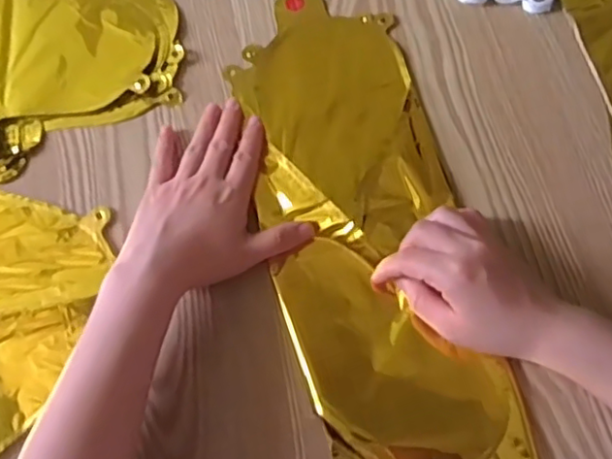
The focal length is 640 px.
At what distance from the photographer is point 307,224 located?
45.9 cm

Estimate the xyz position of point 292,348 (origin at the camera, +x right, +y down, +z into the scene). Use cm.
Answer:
(-0.9, 8.1, 43.6)

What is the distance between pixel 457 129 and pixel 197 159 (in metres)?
0.197

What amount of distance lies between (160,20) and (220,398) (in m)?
0.311

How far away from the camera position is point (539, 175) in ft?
1.519

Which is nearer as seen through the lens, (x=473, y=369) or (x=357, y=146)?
(x=473, y=369)

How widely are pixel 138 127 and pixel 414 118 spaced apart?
21.7 cm

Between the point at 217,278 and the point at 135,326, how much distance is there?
0.063m

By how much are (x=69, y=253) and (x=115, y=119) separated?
0.367 ft

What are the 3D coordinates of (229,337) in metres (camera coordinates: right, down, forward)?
(-0.052, 0.074, 0.447)

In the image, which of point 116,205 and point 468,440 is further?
point 116,205

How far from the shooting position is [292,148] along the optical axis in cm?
49.0

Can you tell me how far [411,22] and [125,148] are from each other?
25.1cm

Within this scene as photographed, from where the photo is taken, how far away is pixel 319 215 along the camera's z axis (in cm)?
46.2

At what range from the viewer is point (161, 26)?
534 mm

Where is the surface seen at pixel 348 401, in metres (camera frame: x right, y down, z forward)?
(0.029, 0.112, 0.418)

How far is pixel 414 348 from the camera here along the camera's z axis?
0.430 meters

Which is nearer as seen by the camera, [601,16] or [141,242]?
[141,242]

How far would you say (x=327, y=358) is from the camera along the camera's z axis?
1.409 feet

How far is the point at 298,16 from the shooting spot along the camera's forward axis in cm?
52.7

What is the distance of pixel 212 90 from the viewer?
0.511m
